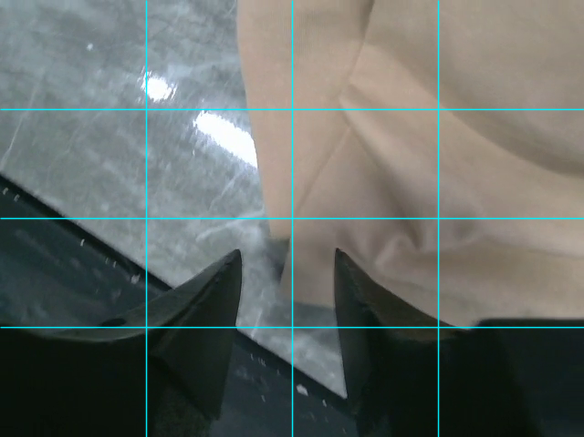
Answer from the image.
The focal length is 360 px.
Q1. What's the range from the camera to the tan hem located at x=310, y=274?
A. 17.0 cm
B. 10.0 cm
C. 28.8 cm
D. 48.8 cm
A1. A

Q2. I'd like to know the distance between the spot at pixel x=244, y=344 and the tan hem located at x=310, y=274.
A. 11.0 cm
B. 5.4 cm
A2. B

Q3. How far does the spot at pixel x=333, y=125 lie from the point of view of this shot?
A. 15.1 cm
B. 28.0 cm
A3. A

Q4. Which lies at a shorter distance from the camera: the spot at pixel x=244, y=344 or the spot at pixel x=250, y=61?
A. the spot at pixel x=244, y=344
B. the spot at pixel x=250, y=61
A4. B

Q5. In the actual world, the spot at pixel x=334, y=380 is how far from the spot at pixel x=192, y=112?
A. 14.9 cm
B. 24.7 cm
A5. A

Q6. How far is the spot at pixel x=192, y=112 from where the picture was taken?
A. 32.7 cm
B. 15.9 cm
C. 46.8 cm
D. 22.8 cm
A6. B

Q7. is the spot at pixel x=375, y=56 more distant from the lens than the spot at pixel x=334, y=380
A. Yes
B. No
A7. B

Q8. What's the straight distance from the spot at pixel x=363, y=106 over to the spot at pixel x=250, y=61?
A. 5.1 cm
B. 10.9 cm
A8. A

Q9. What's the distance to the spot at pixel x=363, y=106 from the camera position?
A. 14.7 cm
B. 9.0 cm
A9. A

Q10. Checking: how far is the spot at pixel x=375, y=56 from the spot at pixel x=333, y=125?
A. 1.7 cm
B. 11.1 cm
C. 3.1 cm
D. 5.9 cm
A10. C

